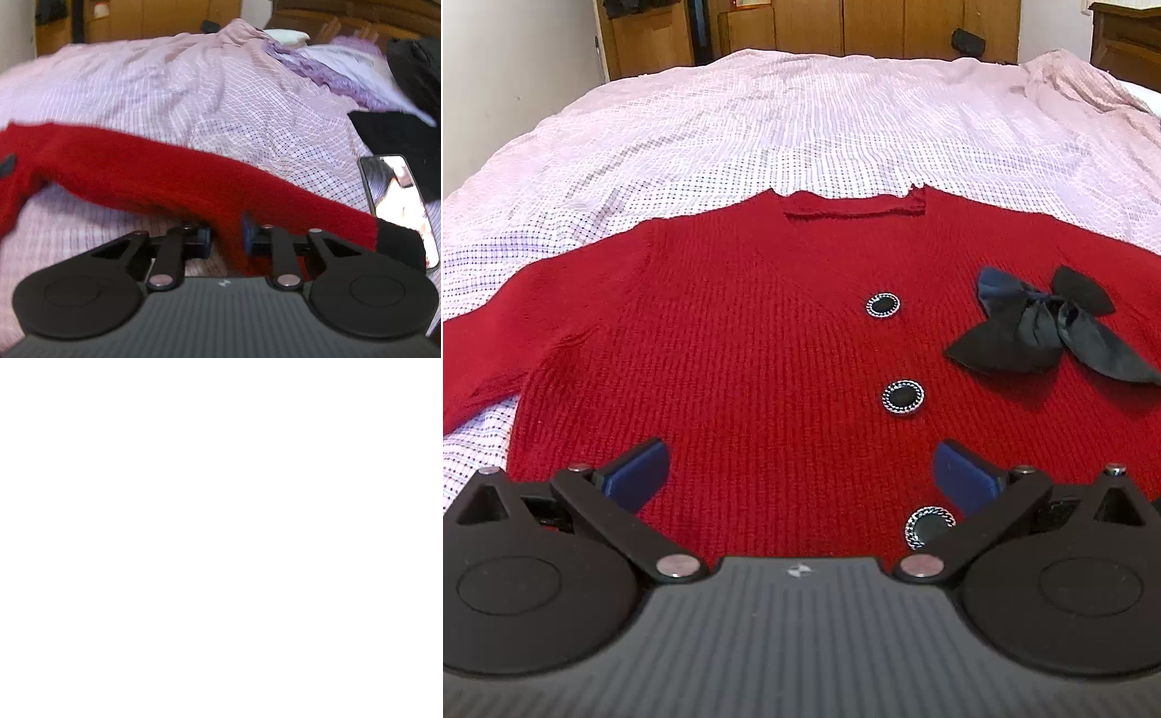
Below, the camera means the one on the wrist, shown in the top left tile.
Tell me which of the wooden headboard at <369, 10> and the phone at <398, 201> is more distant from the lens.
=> the wooden headboard
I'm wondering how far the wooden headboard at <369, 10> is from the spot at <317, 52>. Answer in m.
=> 0.54 meters
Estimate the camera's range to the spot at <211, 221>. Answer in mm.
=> 124 millimeters
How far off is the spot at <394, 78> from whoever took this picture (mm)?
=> 365 millimeters
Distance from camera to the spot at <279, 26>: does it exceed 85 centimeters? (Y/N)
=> Y
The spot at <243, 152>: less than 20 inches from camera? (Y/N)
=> Y
